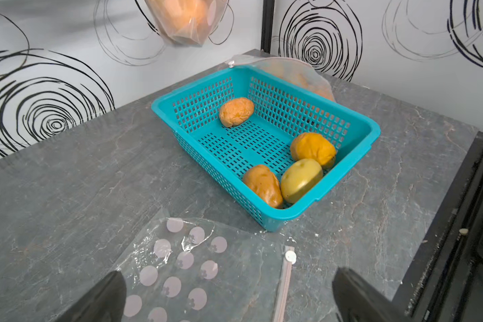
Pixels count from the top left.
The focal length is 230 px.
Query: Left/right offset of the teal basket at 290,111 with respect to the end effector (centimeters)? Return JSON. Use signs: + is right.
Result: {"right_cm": 13.9}
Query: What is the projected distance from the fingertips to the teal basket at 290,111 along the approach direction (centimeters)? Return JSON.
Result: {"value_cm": 41.5}
